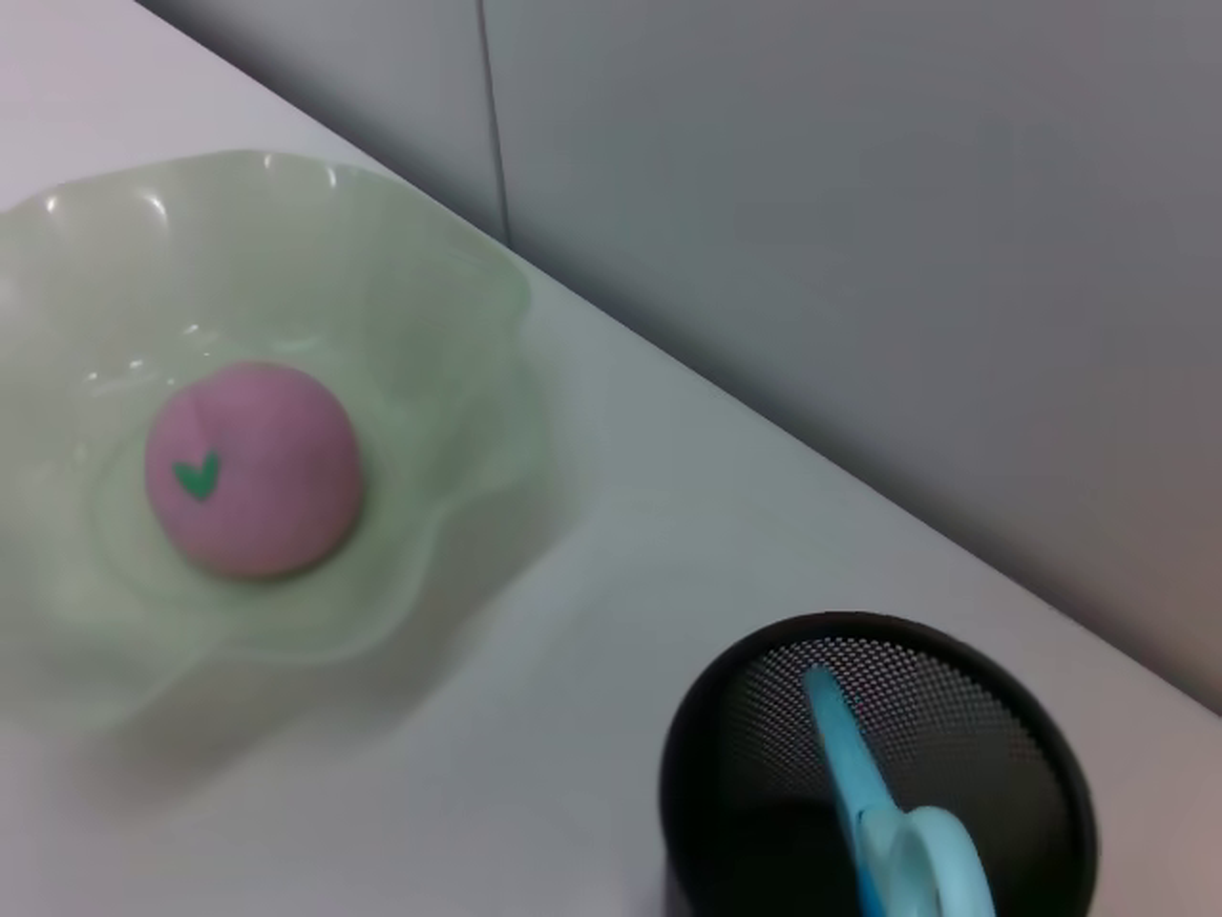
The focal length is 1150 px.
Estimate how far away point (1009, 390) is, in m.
0.335
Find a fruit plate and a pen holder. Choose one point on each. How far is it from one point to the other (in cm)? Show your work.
Fruit plate: at (449, 316), depth ≈ 39.6 cm
Pen holder: at (1022, 734), depth ≈ 24.0 cm
Gap across the image ≈ 17.7 cm
Depth gap = 39.6 - 24.0 = 15.6 cm
Distance = sqrt(gap across the image^2 + depth gap^2) = sqrt(17.7^2 + 15.6^2) = 23.6 cm
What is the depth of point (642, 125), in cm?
38.1
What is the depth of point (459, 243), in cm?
39.3
